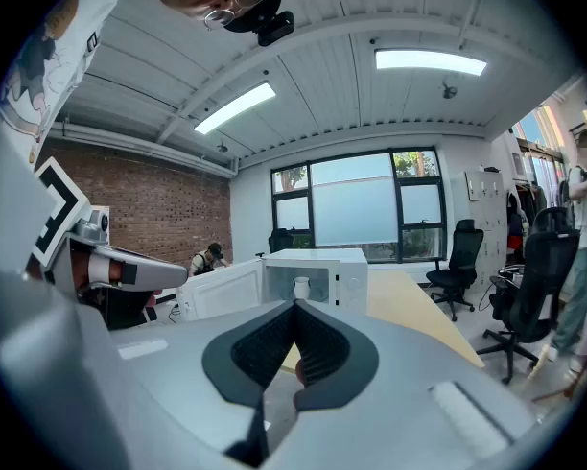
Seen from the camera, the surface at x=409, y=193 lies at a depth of 2.10 metres.
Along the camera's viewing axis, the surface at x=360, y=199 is 2.50 metres out.
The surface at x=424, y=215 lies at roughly 2.01 metres from the camera.
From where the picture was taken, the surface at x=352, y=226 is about 2.61 metres away.
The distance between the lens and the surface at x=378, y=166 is 2.28 metres.
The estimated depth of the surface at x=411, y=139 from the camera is 1.83 metres.
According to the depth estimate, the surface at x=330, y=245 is 2.83 metres from the camera.
